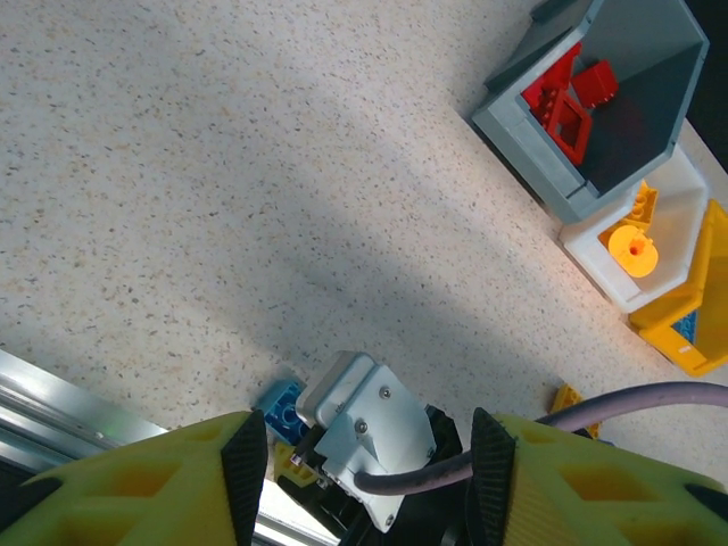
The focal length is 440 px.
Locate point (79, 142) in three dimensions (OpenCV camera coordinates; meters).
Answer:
(-0.178, -0.081, 0.274)

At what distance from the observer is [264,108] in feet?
1.11

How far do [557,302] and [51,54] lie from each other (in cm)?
48.2

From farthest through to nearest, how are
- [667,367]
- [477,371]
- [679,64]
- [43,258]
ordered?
[667,367]
[679,64]
[477,371]
[43,258]

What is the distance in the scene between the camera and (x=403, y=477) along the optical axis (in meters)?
0.16

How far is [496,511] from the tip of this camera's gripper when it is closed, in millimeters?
28

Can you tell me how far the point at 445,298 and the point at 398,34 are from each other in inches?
9.84

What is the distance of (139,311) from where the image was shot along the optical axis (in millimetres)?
279

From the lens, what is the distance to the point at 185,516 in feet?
0.18

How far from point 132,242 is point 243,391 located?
12.3 centimetres

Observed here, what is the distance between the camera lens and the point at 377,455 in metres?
0.21

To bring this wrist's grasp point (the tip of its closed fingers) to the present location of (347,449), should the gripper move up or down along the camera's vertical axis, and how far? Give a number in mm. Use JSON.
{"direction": "down", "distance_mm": 41}

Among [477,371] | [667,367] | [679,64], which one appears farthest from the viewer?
[667,367]

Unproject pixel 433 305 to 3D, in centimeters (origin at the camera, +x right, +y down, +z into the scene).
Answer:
(6.2, 2.9, 39.3)

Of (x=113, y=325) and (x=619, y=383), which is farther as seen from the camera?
(x=619, y=383)

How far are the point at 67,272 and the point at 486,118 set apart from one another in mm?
348

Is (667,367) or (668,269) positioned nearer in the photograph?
(668,269)

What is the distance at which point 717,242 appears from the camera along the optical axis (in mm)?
562

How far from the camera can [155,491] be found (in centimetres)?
7.0

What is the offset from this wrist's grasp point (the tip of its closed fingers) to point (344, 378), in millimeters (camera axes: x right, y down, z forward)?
(-11, 15, 114)

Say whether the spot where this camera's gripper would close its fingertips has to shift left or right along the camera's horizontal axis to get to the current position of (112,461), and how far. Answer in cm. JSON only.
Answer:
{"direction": "left", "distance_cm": 4.0}

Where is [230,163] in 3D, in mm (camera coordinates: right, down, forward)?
(-97, -79, 320)

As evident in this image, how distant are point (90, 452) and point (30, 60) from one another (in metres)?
0.24

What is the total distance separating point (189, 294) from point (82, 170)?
0.10 metres

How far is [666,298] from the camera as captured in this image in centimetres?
49.9

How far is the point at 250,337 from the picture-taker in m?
0.31

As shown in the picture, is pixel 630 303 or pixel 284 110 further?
pixel 630 303
